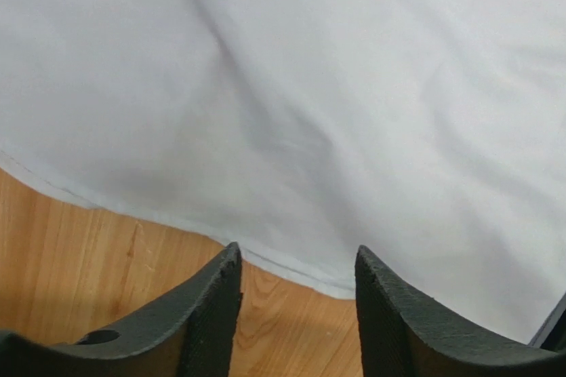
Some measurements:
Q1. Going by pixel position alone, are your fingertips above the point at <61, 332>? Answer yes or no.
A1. yes

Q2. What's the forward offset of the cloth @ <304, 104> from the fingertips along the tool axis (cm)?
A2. 10.7 centimeters

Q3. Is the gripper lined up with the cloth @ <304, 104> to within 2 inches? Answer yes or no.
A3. yes

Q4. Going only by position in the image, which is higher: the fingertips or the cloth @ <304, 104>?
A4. the cloth @ <304, 104>

